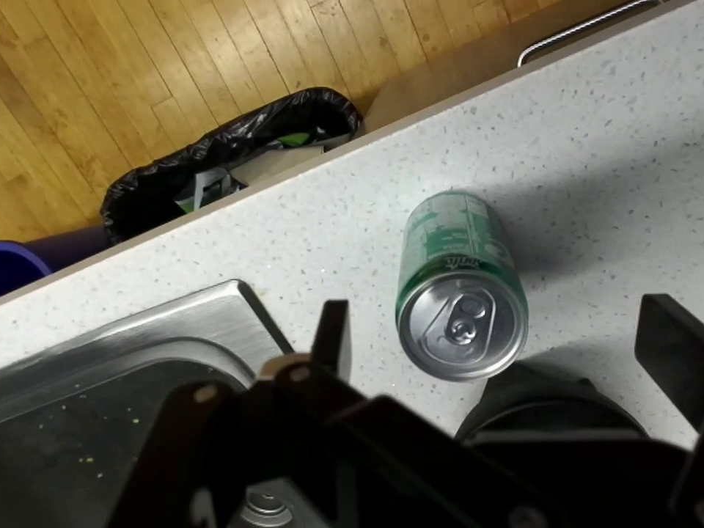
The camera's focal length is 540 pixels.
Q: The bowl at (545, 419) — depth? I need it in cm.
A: 29.8
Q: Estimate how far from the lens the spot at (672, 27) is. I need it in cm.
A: 25.0
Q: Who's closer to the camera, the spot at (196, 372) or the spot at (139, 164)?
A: spot at (196, 372)
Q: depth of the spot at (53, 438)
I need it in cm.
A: 45.9
